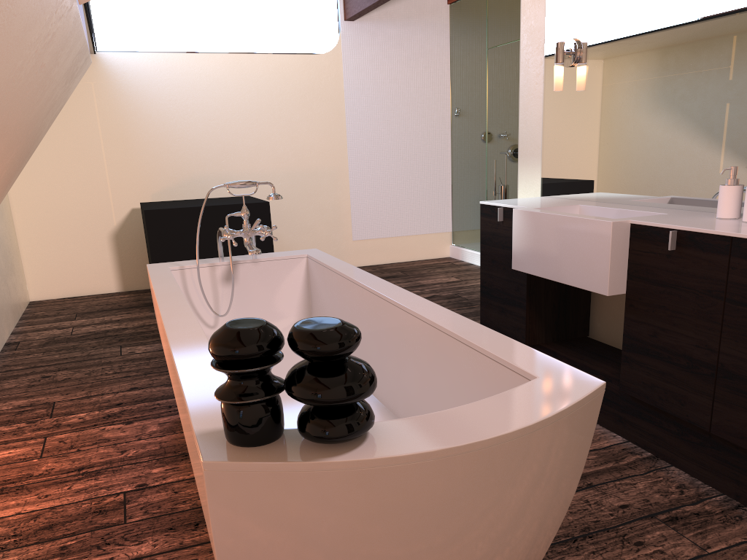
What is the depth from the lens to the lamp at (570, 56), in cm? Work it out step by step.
Edges: (579, 40), (577, 90)
True size across the line of sight ~ 23.0 cm
Size in the image = sqrt((579 - 577)**2 + (90 - 40)**2) = 50 px
Focal length ~ 650 px
Distance from the camera = focal length * true size / size in the image = 650 * 23.0 / 50 = 299.0 cm
